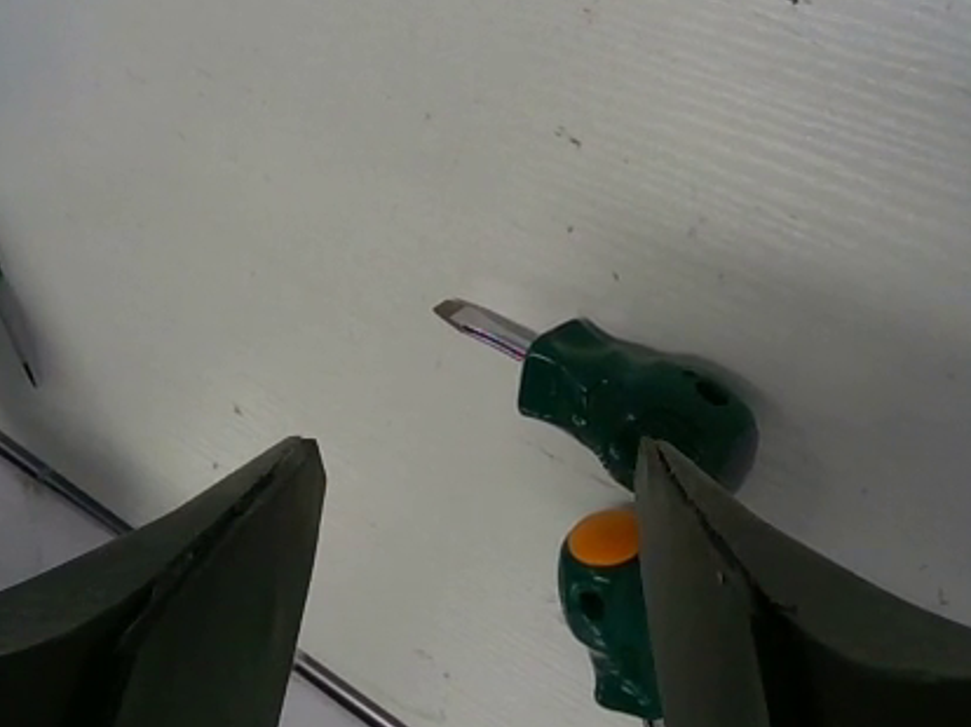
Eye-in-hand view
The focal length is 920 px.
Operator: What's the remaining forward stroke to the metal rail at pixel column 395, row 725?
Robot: Ignoring sideways offset, the metal rail at pixel column 395, row 725 is ahead of the fingertips along the gripper's pointing direction by 35 mm.
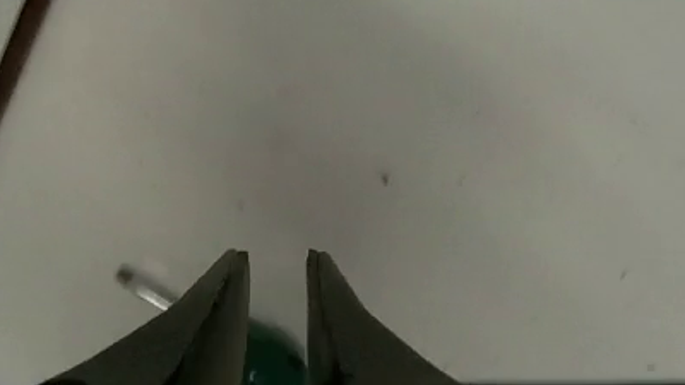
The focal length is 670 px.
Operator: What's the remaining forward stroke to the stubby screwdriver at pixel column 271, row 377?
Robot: Ignoring sideways offset, the stubby screwdriver at pixel column 271, row 377 is ahead of the fingertips along the gripper's pointing direction by 37 mm.
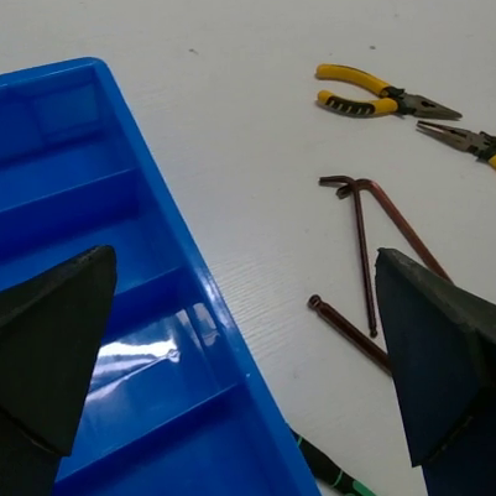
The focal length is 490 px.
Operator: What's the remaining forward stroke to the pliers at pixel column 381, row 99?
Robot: Ignoring sideways offset, the pliers at pixel column 381, row 99 are ahead of the fingertips along the gripper's pointing direction by 319 mm.
